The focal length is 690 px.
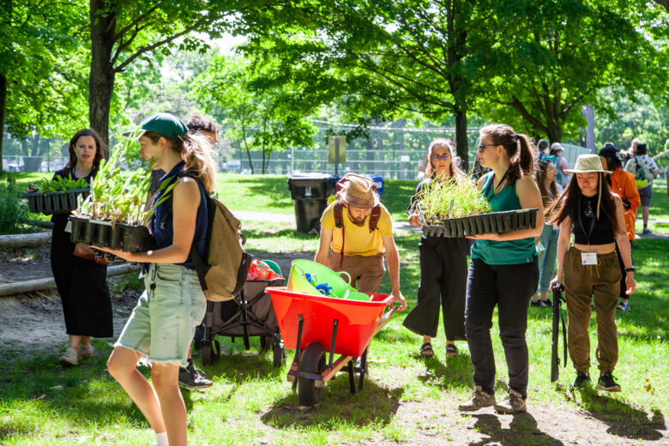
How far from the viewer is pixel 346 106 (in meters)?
22.5

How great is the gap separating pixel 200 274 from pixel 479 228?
1.90 meters

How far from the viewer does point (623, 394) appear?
18.4 ft

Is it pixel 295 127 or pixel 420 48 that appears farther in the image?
pixel 295 127

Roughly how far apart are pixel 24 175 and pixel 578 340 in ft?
83.7

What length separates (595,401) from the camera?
5402mm

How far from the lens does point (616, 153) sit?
805 centimetres

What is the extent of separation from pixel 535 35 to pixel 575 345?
694 inches

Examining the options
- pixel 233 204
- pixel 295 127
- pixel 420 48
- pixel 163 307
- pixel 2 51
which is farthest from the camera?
pixel 295 127

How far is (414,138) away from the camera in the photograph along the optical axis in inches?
2766

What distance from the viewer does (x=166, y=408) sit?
344 cm

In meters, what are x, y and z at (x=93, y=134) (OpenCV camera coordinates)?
(-2.10, -0.77, 6.02)

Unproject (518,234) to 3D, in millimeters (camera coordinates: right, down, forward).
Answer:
(1219, 77, 4590)

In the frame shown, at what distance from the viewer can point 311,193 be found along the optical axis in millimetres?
15359

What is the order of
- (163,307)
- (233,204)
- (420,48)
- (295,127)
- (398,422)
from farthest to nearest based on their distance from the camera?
1. (295,127)
2. (233,204)
3. (420,48)
4. (398,422)
5. (163,307)

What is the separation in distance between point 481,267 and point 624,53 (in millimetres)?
17131

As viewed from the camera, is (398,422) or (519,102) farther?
(519,102)

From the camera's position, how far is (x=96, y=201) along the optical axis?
3467 mm

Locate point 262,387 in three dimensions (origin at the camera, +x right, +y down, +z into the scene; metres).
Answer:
(-0.57, 1.31, 5.54)

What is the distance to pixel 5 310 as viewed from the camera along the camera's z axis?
24.8 ft

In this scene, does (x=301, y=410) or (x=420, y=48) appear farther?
(x=420, y=48)

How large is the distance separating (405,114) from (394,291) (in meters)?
19.4

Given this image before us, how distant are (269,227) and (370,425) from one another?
12.2 metres
